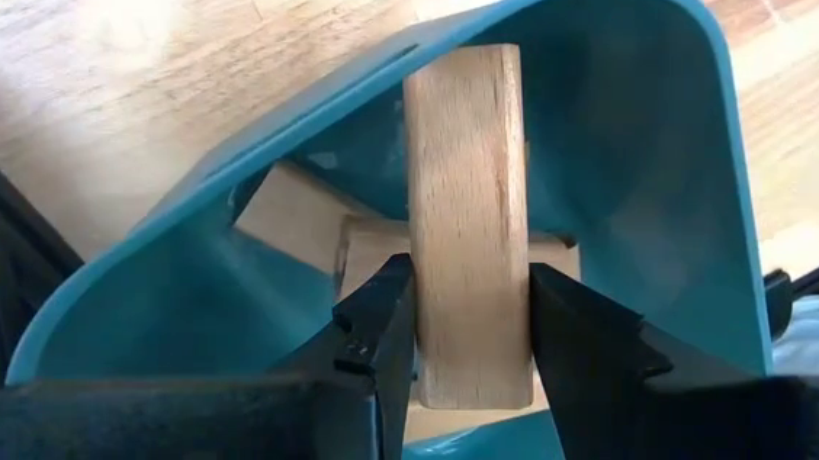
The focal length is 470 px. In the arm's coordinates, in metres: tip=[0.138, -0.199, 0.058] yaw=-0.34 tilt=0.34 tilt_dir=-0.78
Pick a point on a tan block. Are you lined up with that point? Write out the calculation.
Tan block: pixel (466, 214)
Spot straight below the gripper: (472, 285)
Offset right in the image ≈ -0.004 m
Offset up in the image ≈ 0.022 m
Image right, in the arm's axes = (cos(yaw), sin(yaw)) = (cos(-0.34), sin(-0.34)) = (0.943, -0.333)
Image up, in the arm's axes = (-sin(yaw), cos(yaw)) = (0.333, 0.943)
Move = offset right × image right + offset up × image up = -0.004 × (0.943, -0.333) + 0.022 × (0.333, 0.943) = (0.004, 0.022) m
Goal = tip + move = (0.138, -0.199) + (0.004, 0.022) = (0.142, -0.177) m
Distance to move = √(0.004² + 0.022²) = 0.022 m
Lined up (within 0.02 m)? 0.022 ≥ 0.02, so no
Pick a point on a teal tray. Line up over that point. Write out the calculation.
Teal tray: pixel (658, 155)
Spot straight below the gripper: (472, 285)
Offset right in the image ≈ 0.053 m
Offset up in the image ≈ 0.023 m
Image right, in the arm's axes = (cos(yaw), sin(yaw)) = (cos(-0.34), sin(-0.34)) = (0.943, -0.333)
Image up, in the arm's axes = (-sin(yaw), cos(yaw)) = (0.333, 0.943)
Move = offset right × image right + offset up × image up = 0.053 × (0.943, -0.333) + 0.023 × (0.333, 0.943) = (0.058, 0.004) m
Goal = tip + move = (0.138, -0.199) + (0.058, 0.004) = (0.196, -0.195) m
Distance to move = √(0.058² + 0.004²) = 0.058 m
Lined up before moving (within 0.02 m)? 0.058 ≥ 0.02, so no
